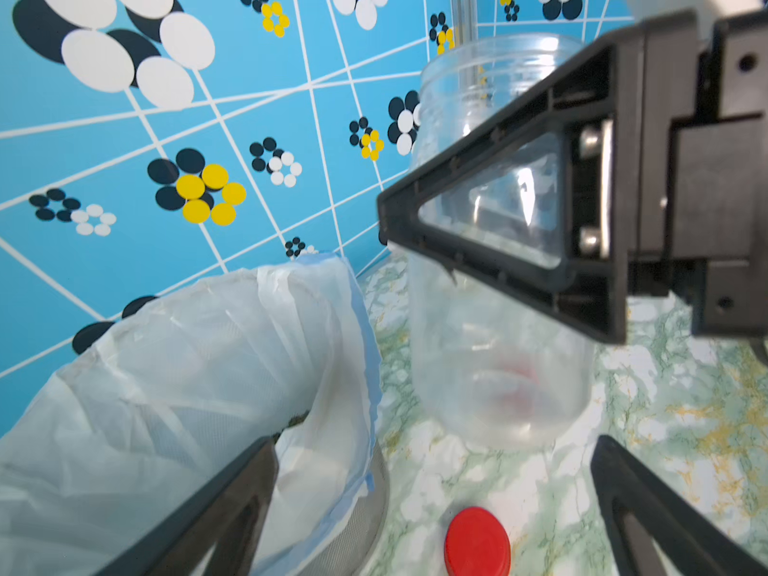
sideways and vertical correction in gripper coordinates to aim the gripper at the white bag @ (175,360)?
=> Left: 24.5 cm; down: 12.6 cm
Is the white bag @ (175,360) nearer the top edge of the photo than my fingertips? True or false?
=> True
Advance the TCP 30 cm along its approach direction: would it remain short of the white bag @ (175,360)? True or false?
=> False
